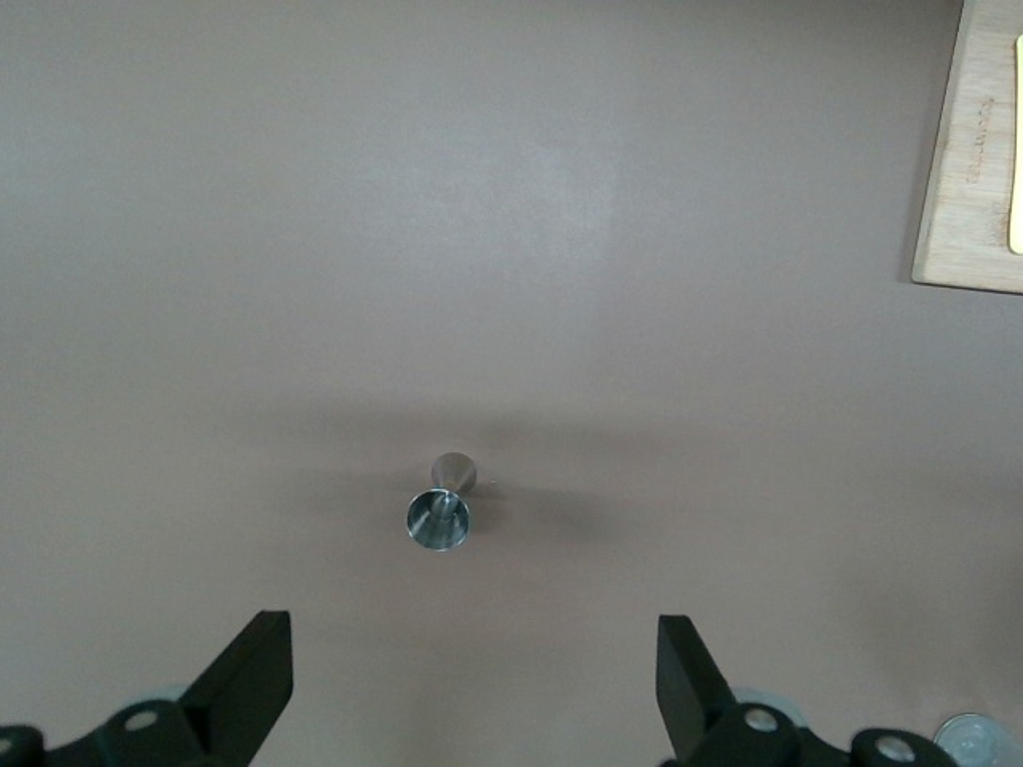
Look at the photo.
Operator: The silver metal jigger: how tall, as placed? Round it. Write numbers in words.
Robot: eleven centimetres
